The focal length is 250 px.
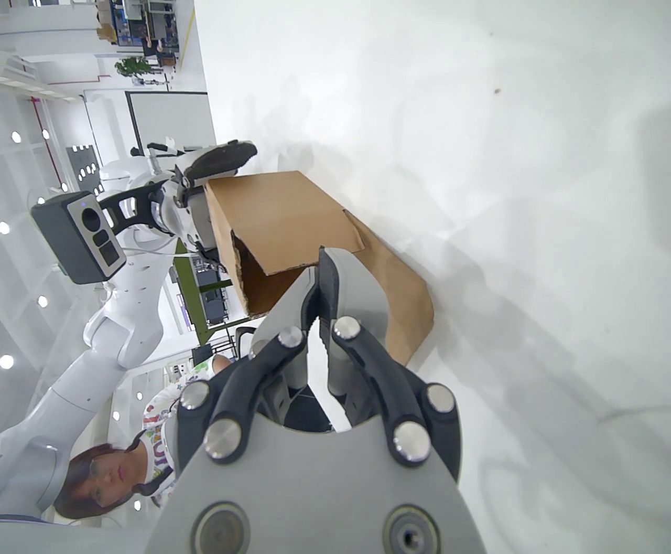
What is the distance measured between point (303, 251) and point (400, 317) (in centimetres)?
6.5

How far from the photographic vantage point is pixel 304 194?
0.189 meters

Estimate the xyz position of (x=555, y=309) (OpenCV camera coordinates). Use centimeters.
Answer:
(7.6, 1.6, 7.8)

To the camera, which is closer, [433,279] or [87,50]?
[433,279]

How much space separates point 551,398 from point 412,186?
10.4 cm

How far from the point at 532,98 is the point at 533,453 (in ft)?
0.445

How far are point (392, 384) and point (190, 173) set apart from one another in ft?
0.625

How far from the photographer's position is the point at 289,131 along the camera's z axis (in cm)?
22.2

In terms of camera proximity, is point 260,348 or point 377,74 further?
point 377,74

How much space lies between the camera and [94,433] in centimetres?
370.5

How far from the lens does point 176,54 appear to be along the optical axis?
353.6cm

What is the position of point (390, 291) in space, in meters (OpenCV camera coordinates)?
(0.033, 0.015, 0.133)

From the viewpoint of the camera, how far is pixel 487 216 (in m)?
0.092

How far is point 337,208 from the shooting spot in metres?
0.179

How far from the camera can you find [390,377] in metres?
0.068

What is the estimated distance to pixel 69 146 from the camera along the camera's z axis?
15.012 feet

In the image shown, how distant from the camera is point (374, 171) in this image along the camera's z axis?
0.141m

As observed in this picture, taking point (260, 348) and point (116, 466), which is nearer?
point (260, 348)

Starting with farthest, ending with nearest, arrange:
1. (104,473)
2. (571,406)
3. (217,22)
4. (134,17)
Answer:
1. (134,17)
2. (104,473)
3. (217,22)
4. (571,406)

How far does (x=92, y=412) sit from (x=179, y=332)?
5.581m

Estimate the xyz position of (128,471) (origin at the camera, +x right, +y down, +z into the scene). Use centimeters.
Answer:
(-59.1, 62.6, 67.0)

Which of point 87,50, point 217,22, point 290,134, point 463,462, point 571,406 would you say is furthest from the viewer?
point 87,50

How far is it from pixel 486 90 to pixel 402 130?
4.1cm
